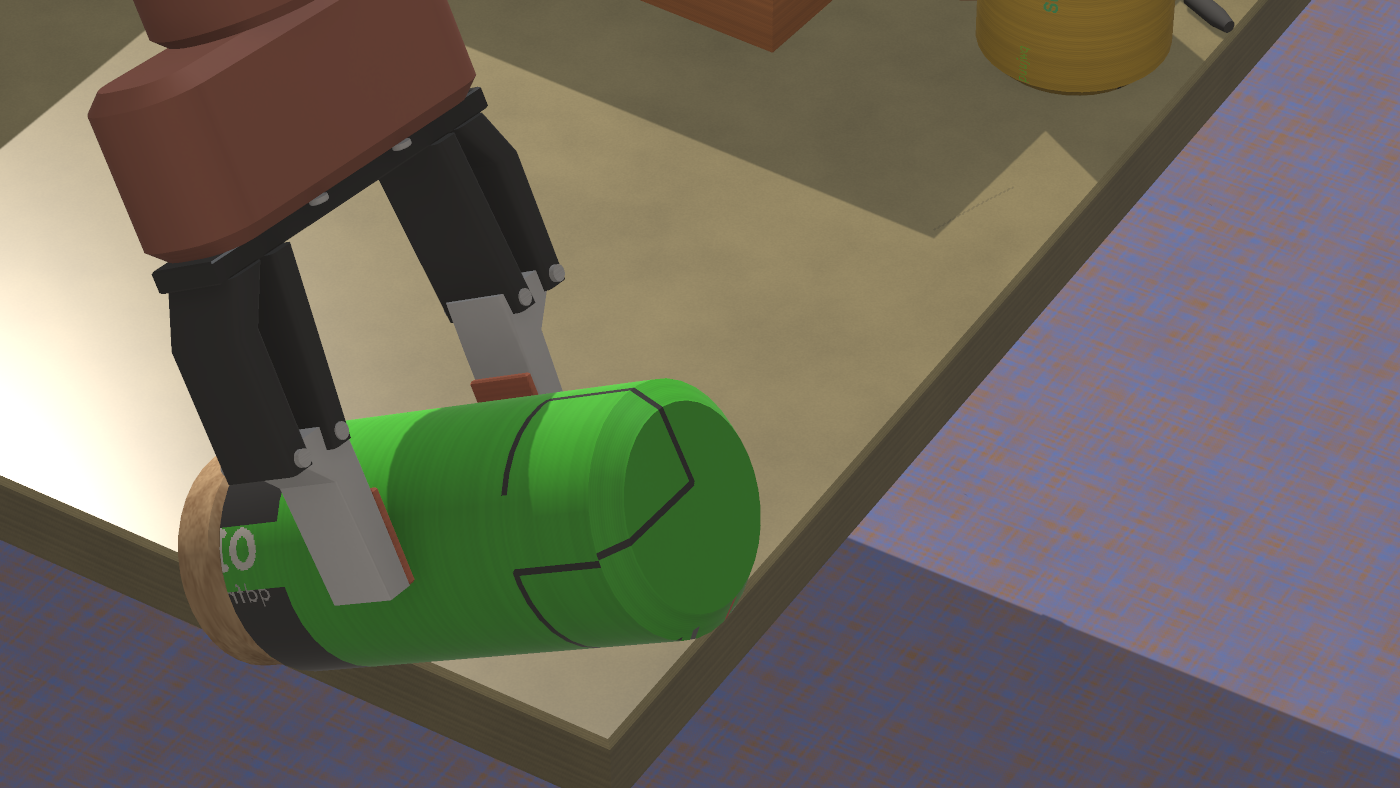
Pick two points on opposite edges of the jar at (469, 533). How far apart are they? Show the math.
Real span ≈ 6.3 cm
Endpoints: (453, 406), (485, 656)
Span in the image = sqrt((485 - 453)^2 + (656 - 406)^2) = 252 px
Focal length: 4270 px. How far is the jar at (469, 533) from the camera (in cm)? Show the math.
Distance from the camera = focal length * real span / span in the image = 4270 * 6.3 / 252 = 106.8 cm
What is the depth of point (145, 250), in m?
1.016
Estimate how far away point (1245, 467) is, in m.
2.473
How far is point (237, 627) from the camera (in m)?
1.099
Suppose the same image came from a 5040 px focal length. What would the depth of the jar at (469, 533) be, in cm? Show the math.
Distance from the camera = focal length * real span / span in the image = 5040 * 6.3 / 252 = 126.0 cm
